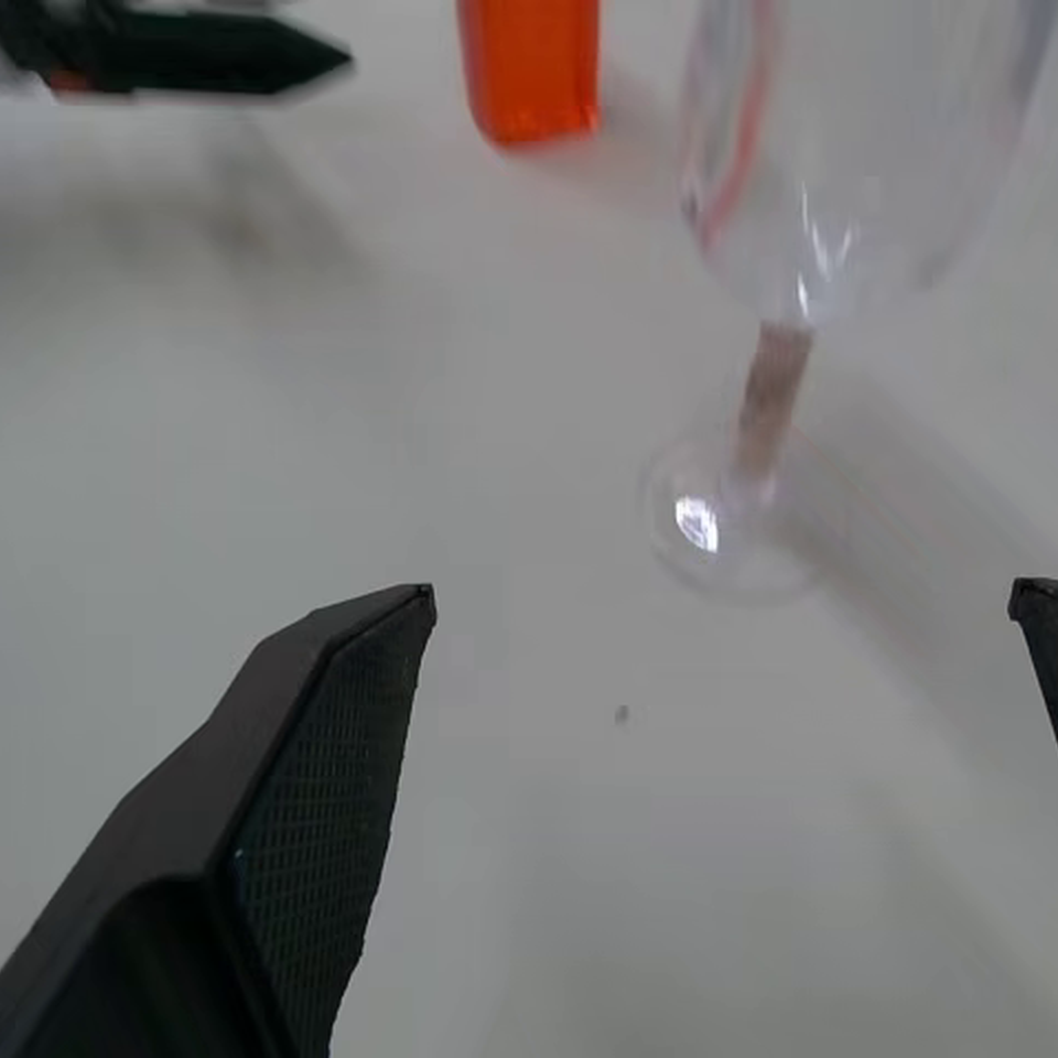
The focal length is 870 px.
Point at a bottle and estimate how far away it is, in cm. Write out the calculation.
Pixel: (530, 49)
Edges: (466, 72), (596, 72)
Span in pixels = 596 - 466 = 130 px
True span ≈ 5.7 cm
Depth = focal length × true span / span in pixels = 870 × 5.7 / 130 = 38.1 cm
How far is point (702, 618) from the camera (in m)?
0.254
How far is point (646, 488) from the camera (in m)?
0.280
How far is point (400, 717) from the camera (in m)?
0.091
